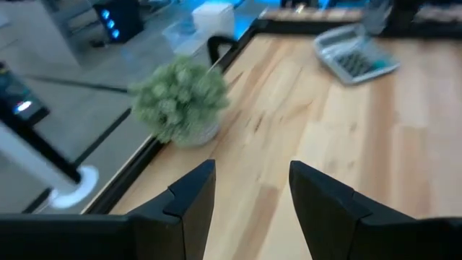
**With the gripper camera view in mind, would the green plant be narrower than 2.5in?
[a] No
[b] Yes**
a

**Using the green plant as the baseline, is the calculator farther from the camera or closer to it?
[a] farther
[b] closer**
a

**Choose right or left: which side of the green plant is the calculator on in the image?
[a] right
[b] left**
a

